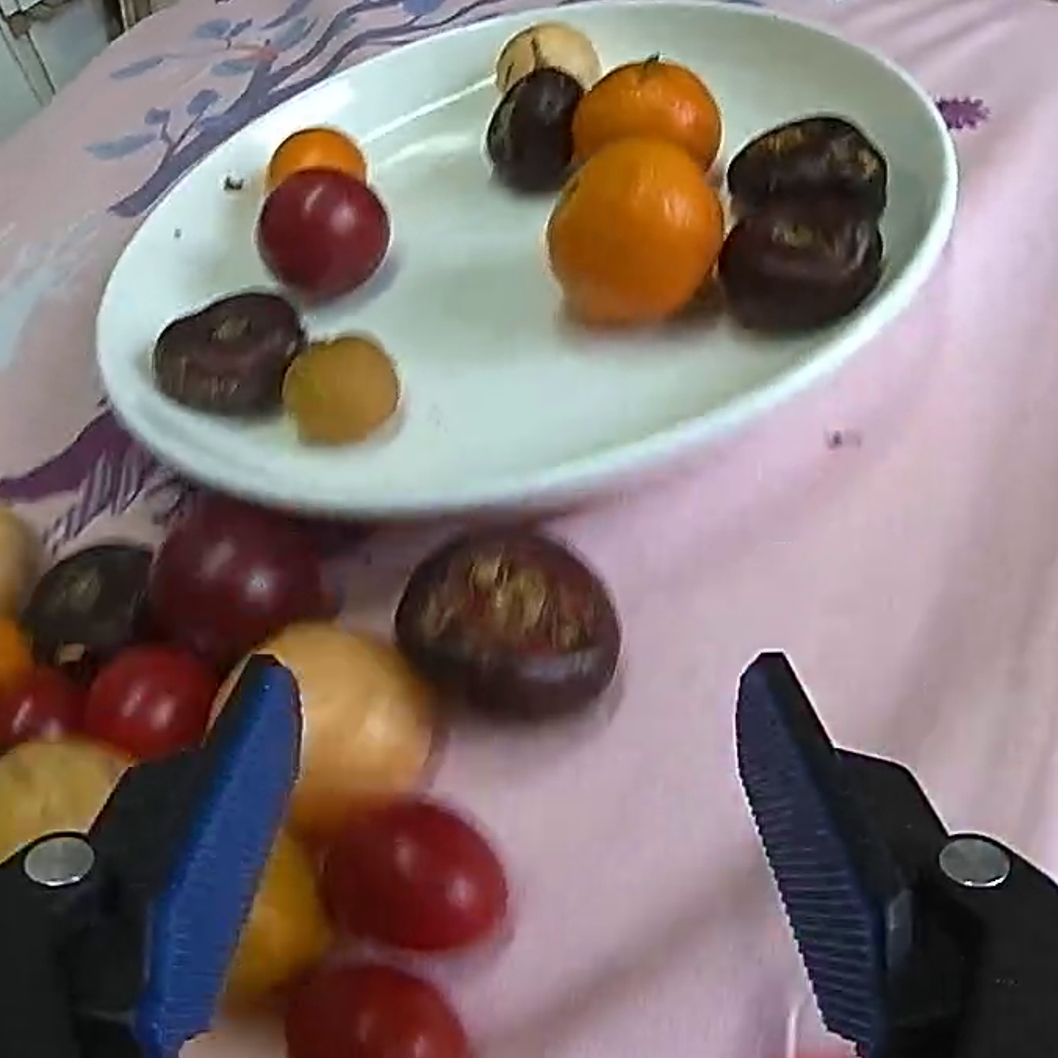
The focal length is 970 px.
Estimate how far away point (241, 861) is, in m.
0.093
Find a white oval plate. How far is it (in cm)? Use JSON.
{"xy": [529, 406], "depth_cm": 24.3}
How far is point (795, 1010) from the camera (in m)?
0.130
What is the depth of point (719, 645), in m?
0.189
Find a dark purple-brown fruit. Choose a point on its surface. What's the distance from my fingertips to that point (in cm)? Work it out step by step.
Where the fingertips would meet: pixel (532, 698), depth ~ 12.9 cm
Dark purple-brown fruit: pixel (503, 618), depth ~ 17.5 cm
Forward = object depth - fingertip depth = 17.5 - 12.9 = 4.6 cm
Right of the fingertips ~ -0.5 cm
Down from the fingertips ~ -0.2 cm
Total distance = sqrt(forward**2 + right**2 + down**2) = sqrt(4.6**2 + (-0.5)**2 + (-0.2)**2) = 4.6 cm
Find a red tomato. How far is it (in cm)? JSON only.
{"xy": [373, 1043], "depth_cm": 12.3}
